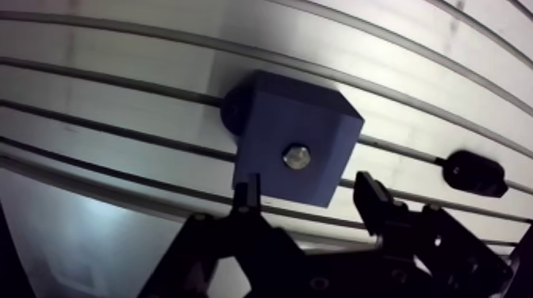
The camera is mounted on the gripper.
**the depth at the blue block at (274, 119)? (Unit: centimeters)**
19.4 cm, roughly.

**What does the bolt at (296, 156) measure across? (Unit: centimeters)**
Approximately 1.7 cm.

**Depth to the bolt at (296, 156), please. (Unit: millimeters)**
203 mm.

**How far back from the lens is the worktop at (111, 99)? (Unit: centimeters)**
Approximately 25.9 cm.

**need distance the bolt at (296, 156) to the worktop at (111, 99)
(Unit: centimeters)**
It's about 17.9 cm.

